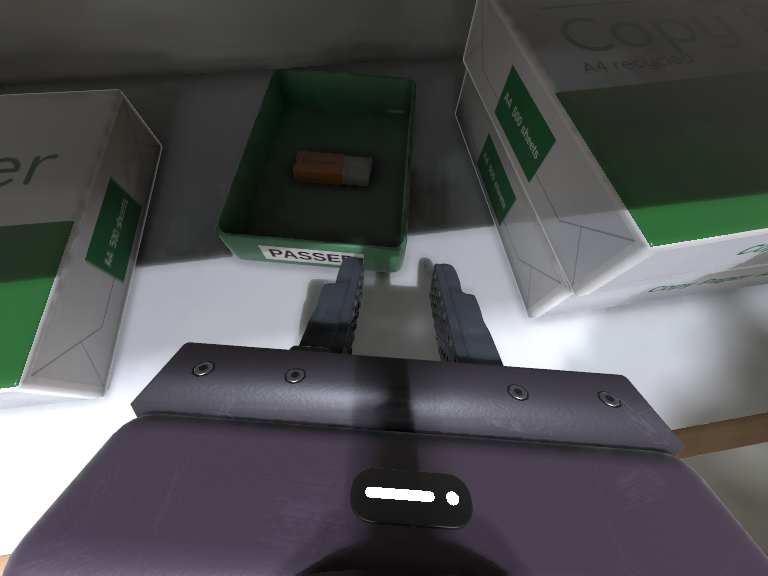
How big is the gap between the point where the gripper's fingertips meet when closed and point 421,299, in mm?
63

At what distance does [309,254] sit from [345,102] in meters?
0.173

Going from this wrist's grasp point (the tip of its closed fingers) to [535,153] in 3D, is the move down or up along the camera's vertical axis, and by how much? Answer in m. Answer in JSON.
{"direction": "up", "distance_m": 0.072}

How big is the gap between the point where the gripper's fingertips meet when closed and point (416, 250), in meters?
0.080

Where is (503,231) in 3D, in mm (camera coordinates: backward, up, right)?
(-234, 43, 90)

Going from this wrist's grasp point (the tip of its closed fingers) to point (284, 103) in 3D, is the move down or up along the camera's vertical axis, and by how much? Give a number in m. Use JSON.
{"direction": "up", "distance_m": 0.168}

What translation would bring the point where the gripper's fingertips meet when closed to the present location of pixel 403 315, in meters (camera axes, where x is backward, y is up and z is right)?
(-0.053, -0.025, 0.006)

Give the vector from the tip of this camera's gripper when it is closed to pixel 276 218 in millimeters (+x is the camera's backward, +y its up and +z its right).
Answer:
(-79, 48, -91)

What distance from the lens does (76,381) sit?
6.71 inches

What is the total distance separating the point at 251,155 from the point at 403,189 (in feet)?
0.394

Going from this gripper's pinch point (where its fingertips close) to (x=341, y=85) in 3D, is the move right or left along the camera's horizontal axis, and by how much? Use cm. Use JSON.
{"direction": "left", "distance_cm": 4.5}

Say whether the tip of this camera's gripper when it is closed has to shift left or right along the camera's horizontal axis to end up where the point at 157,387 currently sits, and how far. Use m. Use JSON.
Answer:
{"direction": "left", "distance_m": 0.054}

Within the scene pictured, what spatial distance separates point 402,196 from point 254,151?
0.395 ft

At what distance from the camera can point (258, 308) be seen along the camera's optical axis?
0.215 metres

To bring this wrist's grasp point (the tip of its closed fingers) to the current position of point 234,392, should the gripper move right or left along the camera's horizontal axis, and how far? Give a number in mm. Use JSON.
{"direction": "left", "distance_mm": 38}

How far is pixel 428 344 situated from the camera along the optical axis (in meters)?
0.208

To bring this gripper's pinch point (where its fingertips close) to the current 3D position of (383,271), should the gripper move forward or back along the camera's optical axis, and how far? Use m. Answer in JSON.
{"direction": "forward", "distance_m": 0.061}

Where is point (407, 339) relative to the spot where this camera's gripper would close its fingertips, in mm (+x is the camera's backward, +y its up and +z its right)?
(-46, -40, 9)

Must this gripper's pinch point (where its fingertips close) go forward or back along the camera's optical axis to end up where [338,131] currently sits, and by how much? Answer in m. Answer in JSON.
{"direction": "forward", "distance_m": 0.120}

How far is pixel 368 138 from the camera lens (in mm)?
281
